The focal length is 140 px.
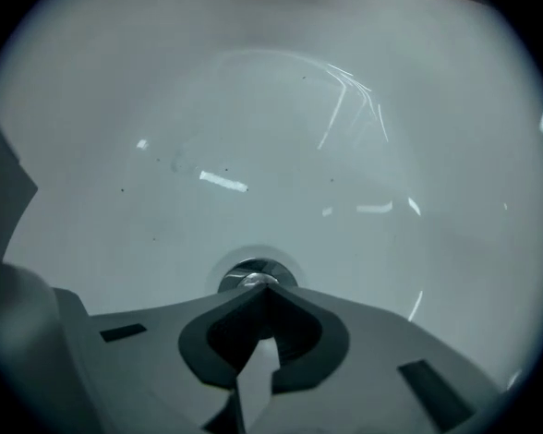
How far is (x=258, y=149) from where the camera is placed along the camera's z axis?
0.702 ft

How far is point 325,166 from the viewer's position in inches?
9.06

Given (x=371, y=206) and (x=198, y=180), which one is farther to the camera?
(x=371, y=206)

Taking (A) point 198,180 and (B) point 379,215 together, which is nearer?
(A) point 198,180

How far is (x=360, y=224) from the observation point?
232mm

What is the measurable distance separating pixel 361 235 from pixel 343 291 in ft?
0.349

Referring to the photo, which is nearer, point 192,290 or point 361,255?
point 192,290

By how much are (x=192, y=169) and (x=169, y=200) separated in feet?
0.203

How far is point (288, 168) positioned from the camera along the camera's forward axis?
0.220m

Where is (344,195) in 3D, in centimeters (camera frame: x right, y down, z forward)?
(13.1, -3.8, 23.2)

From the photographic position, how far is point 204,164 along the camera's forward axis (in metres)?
0.198

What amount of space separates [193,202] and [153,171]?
0.314 feet

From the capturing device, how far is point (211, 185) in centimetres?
19.9

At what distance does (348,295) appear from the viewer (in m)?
0.221

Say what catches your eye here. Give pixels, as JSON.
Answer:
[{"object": "drain stopper", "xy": [255, 276]}]

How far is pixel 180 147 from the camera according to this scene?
19.2cm

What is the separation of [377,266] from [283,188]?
0.235m

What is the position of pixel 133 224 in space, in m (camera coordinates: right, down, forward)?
(-0.227, 0.014, 0.170)
